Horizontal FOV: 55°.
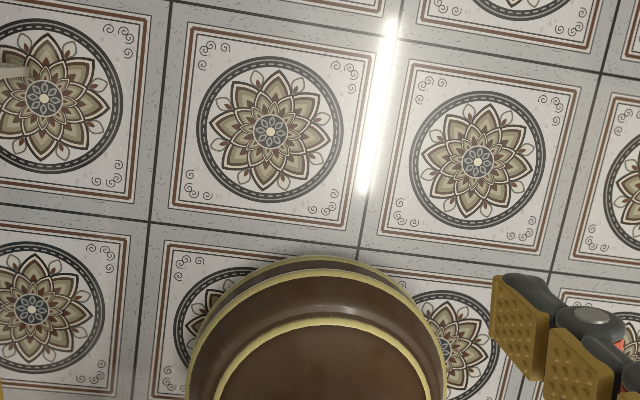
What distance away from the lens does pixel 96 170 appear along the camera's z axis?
4.034 feet

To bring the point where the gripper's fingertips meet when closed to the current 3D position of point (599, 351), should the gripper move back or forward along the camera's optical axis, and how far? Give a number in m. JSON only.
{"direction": "back", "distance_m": 0.039}

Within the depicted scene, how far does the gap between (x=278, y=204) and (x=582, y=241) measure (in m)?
0.687

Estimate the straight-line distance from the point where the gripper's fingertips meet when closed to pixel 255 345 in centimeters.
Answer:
98.6

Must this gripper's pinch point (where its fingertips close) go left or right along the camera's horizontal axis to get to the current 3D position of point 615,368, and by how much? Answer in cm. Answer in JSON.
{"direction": "right", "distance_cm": 7.7}

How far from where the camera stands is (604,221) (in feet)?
4.461

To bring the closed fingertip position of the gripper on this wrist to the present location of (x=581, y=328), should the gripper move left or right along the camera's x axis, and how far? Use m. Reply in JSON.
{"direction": "right", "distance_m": 0.077}

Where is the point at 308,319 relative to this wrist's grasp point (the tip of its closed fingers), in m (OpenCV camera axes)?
(-0.003, 0.189, 0.955)

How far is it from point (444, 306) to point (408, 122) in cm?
42.6

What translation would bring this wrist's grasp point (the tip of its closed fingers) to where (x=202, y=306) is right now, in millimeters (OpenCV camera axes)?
(-236, 200, 1153)

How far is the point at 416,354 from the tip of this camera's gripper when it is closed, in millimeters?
1061

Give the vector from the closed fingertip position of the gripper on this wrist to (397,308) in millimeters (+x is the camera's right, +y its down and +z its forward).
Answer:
(171, 183, 1036)

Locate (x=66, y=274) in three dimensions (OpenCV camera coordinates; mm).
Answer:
(-530, 156, 1274)

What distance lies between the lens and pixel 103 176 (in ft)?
4.048

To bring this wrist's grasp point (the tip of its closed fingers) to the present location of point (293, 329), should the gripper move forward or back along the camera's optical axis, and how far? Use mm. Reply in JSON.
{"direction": "forward", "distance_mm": 956}

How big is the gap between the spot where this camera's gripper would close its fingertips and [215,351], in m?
1.045

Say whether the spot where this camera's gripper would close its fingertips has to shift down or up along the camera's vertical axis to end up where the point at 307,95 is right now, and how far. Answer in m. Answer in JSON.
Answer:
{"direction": "up", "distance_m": 0.243}

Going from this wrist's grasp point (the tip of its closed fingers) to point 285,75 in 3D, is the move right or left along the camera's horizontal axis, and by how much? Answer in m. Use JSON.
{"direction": "left", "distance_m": 0.051}

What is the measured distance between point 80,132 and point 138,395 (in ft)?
1.938

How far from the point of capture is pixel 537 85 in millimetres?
1273
